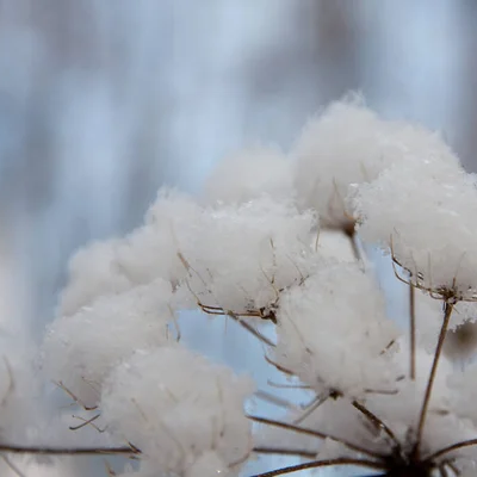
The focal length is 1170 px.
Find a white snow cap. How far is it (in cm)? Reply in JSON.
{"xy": [440, 221], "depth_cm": 14.6}
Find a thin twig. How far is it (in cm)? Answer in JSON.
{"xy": [59, 450], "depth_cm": 17.1}
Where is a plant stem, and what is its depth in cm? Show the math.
Position in the image: (433, 373)
Endpoints: (414, 454), (450, 301)
Size in the image = √((450 − 414)² + (454 − 301)²) = 157 px
Actual size ≈ 2.0 cm
Distance from the camera = focal length × actual size ÷ size in the image = 1170 × 2.0 ÷ 157 = 14.9 cm
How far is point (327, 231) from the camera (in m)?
0.191
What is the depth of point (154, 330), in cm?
15.5
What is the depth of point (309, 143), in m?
0.186
